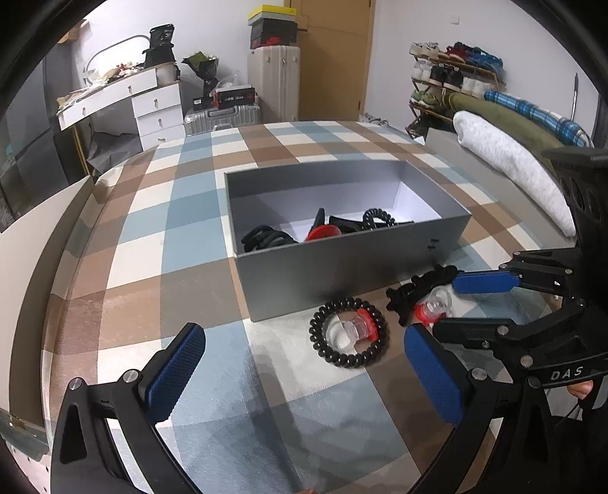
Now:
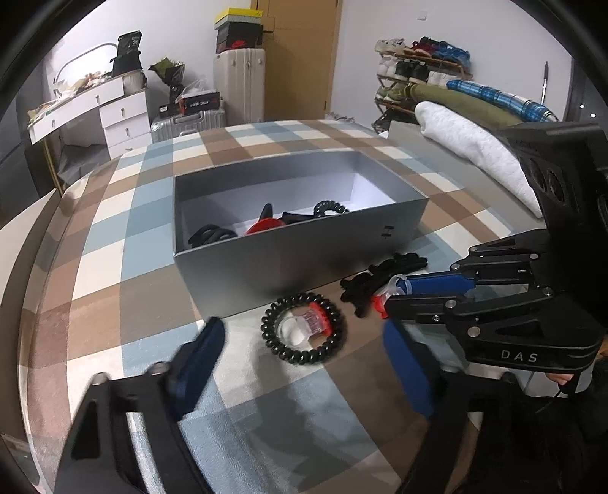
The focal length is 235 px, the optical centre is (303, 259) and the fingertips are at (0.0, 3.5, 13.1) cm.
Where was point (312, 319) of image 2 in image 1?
[360, 325]
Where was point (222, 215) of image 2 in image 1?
[270, 215]
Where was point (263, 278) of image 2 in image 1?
[316, 283]
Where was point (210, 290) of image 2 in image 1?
[266, 291]
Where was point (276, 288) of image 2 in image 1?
[326, 292]
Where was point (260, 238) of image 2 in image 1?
[319, 245]
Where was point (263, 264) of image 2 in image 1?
[320, 270]
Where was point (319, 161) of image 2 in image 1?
[365, 168]
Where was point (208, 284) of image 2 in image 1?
[265, 285]
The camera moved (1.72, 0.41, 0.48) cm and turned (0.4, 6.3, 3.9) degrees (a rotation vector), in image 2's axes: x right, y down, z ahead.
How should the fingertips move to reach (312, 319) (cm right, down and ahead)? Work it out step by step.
Same point in image 1: (360, 325)
Lens distortion: too large to triangulate
Estimated depth ≈ 14.1 cm
Right of the camera = (x - centre x) · depth / focal length = (312 - 303) · 14.1 / 235 = 0.5 cm
Down from the camera = (y - centre y) · depth / focal length = (319 - 259) · 14.1 / 235 = 3.6 cm
From the fingertips = (right, down, depth) - fingertips = (0.5, 3.6, 14.1) - (0.0, 3.5, 13.1) = (0.5, 0.1, 1.0) cm
If I closed now, would that point be between the fingertips? maybe
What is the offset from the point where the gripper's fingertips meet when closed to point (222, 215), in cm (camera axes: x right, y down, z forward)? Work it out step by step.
Same point in image 1: (270, 215)
Lens distortion: too large to triangulate
Estimated depth ≈ 20.1 cm
Right of the camera ≈ -7.4 cm
Down from the camera ≈ -4.0 cm
From the fingertips = (right, down, depth) - fingertips = (-7.4, -4.0, 20.1) - (0.0, 3.5, 13.1) = (-7.4, -7.5, 7.0) cm
If I closed now, would that point be between the fingertips? no
